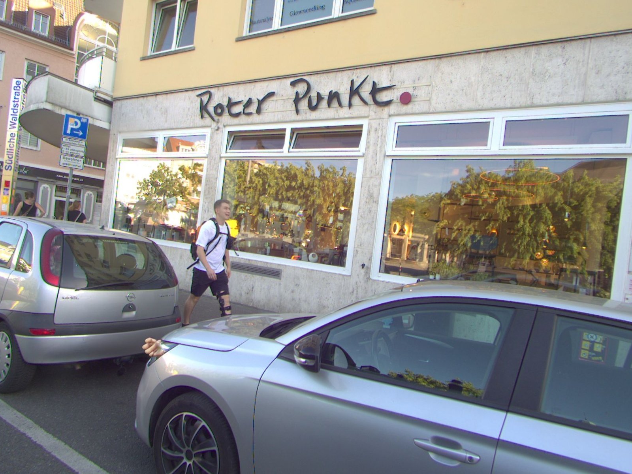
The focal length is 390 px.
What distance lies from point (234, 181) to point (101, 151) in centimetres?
767

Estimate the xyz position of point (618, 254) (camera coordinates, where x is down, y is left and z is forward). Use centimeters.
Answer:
(24, -413, 549)

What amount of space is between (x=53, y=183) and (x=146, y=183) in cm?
1748

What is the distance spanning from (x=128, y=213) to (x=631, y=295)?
10.2m

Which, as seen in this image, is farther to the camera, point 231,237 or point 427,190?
point 427,190

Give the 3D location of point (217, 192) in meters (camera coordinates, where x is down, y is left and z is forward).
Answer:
(-0.91, 2.10, 8.21)

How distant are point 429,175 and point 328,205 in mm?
3158

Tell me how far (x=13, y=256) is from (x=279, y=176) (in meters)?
13.5

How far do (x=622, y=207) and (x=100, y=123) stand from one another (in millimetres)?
11156

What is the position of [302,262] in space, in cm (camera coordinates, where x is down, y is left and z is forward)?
(46, 24, 710)

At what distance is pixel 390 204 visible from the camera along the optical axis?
666 centimetres

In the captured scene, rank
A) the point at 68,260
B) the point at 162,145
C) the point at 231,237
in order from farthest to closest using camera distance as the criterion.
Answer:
1. the point at 162,145
2. the point at 231,237
3. the point at 68,260

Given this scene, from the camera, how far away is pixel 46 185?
23596mm

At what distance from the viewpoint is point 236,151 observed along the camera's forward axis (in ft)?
26.5

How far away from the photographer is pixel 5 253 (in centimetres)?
353

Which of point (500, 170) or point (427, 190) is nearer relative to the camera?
point (500, 170)

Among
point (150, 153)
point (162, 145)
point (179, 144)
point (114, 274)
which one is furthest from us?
point (179, 144)

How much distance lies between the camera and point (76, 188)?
81.1 ft

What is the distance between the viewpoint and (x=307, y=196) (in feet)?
72.5

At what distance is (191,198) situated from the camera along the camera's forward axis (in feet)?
52.1

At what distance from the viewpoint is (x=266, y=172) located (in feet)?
52.8

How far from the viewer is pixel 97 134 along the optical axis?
35.5 ft

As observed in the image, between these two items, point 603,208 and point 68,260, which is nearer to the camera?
point 68,260
